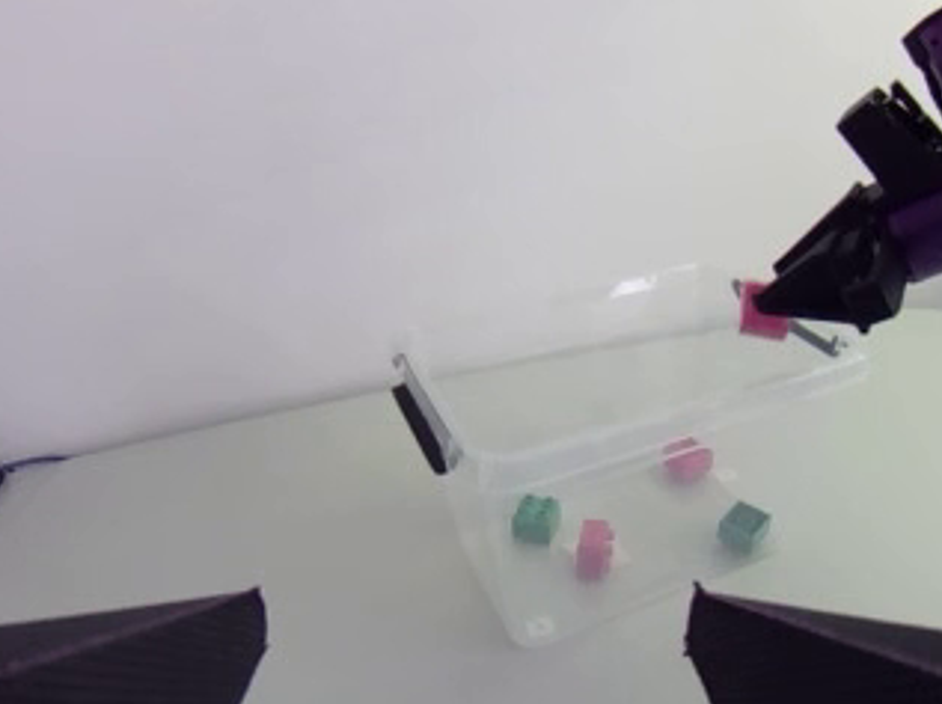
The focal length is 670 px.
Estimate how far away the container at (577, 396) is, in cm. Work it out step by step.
Actual span ~ 23.2 cm
Edges: (599, 291), (707, 577)
Span in the image = sqrt((707 - 599)**2 + (577 - 291)**2) = 306 px
Distance = focal length * actual span / span in the image = 670 * 23.2 / 306 = 50.8 cm
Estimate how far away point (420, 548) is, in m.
0.534
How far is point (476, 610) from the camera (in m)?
0.473
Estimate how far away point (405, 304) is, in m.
0.724
